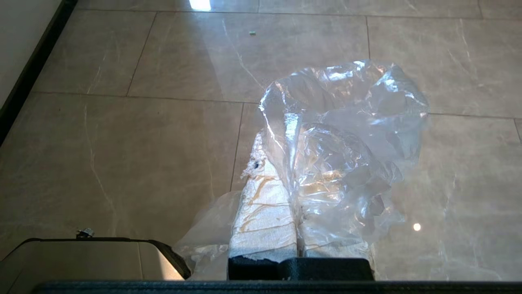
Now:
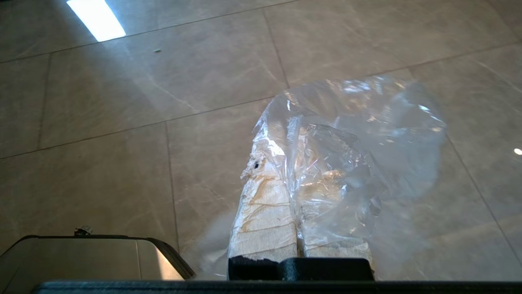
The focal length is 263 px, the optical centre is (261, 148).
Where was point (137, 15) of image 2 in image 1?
out of view
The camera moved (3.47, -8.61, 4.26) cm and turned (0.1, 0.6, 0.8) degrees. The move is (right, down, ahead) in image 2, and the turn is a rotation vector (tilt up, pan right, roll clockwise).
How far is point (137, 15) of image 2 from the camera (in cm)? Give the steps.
In image 1: out of view, so can't triangulate
Depth ≈ 104.4 cm
